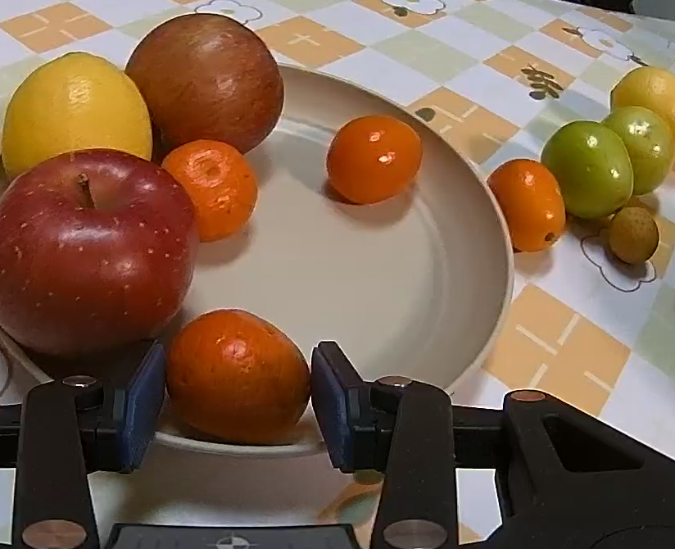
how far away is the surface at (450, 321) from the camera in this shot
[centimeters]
It's roughly 21.8cm from the lens.
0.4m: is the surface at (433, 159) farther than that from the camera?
nope
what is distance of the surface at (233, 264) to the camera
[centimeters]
The depth is 22.0cm.
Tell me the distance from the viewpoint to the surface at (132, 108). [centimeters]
About 20.0cm from the camera.
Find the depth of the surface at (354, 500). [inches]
About 6.9in from the camera.
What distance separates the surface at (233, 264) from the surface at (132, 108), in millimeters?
Just about 67mm.
